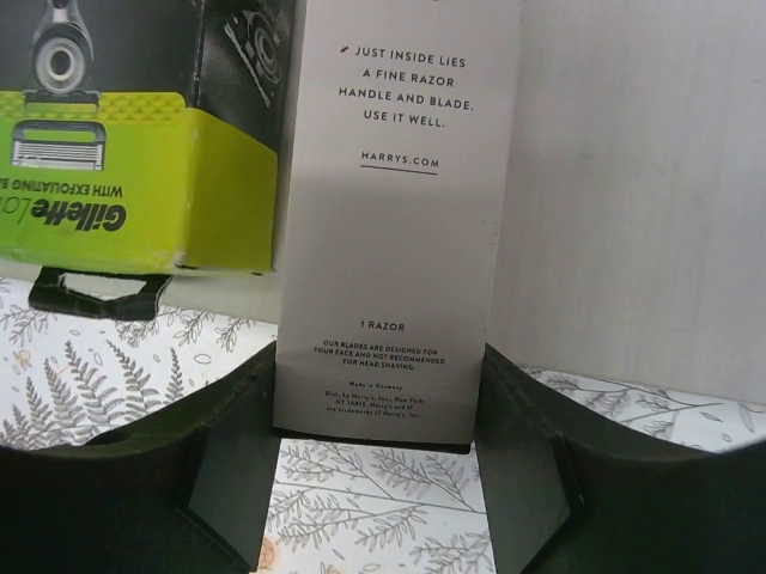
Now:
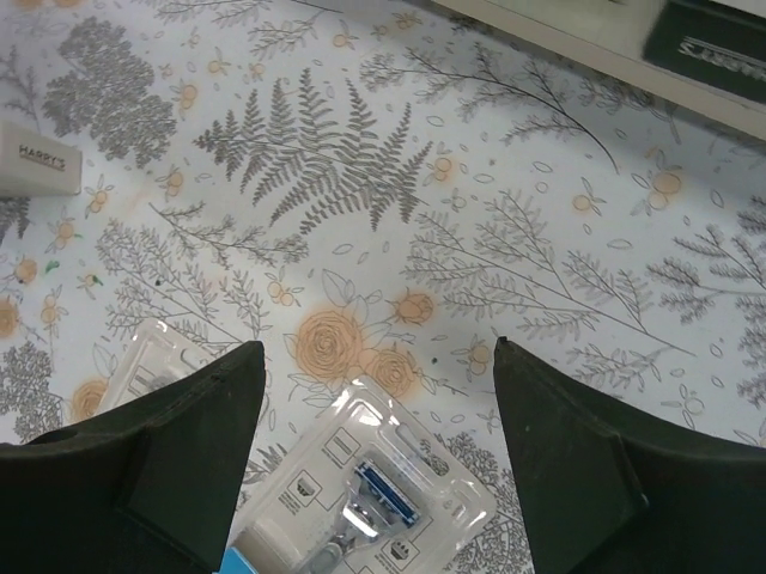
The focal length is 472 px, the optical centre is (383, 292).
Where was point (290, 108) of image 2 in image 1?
[68, 387]
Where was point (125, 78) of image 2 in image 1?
out of view
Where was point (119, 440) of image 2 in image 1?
on the gripper
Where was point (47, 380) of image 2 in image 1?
out of view
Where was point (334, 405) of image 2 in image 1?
out of view
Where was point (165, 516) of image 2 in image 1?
on the gripper
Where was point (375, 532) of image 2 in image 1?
out of view
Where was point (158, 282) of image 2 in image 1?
out of view
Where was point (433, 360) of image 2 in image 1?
out of view
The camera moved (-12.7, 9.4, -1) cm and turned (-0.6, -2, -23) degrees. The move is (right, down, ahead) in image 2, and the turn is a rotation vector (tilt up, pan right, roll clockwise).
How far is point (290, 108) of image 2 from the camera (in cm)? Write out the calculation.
In image 1: (68, 387)
Lens distortion: small
Corrected for the turn = (68, 387) rotated by (0.6, 2, 23) degrees = (80, 256)
Shift in x = 80 - 290 = -210 px
Pixels from centre = 80 - 383 = -303 px
Depth = (focal length * move right - pixels from centre * move ahead) / shift = (472 * (-12.7) - (-303) * (-1)) / (-210) = (-5994.4 - 303) / (-210) = -6297.4 / (-210) = 30.0 cm
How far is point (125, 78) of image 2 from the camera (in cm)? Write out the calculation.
In image 1: out of view, so can't triangulate
Depth ≈ 32.8 cm
